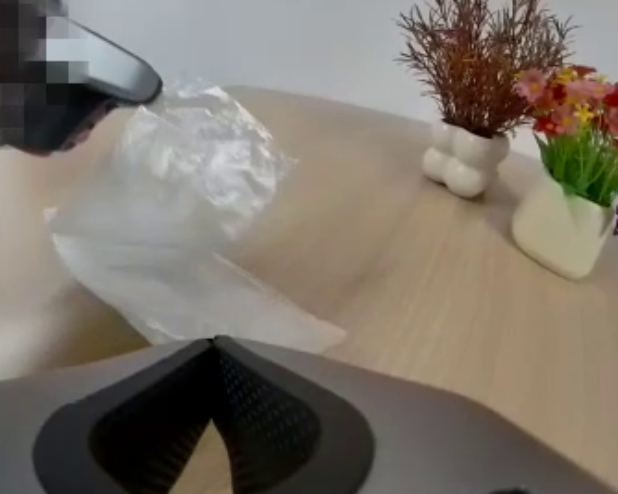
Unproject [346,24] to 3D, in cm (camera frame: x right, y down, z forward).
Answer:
(13.8, -56.9, 61.8)

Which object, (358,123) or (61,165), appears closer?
(61,165)

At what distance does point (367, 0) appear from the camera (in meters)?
0.559

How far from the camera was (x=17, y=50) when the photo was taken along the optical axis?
6.8cm

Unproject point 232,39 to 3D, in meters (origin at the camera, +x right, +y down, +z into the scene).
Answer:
(-0.232, -0.734, 0.796)

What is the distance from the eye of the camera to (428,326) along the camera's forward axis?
211mm

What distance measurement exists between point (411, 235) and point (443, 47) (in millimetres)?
226

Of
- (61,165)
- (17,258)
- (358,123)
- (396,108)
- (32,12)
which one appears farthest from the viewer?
(396,108)

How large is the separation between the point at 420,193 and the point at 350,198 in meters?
0.102

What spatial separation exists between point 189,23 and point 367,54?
2.527 feet

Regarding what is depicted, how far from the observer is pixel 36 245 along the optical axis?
0.189 meters

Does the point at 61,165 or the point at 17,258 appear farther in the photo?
the point at 61,165

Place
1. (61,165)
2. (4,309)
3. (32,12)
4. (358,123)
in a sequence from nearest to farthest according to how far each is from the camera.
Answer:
(32,12), (4,309), (61,165), (358,123)

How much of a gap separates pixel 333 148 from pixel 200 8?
913mm

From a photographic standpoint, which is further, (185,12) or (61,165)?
(185,12)

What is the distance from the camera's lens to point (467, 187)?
0.353m

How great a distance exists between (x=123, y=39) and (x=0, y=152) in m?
1.361

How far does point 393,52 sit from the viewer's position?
0.611 metres

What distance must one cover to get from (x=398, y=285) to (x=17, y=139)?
0.287 m

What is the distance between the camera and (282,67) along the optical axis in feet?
2.546

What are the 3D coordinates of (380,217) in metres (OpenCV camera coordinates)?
(0.077, -0.030, 0.312)

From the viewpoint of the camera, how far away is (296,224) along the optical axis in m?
0.282

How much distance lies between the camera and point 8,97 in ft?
0.246
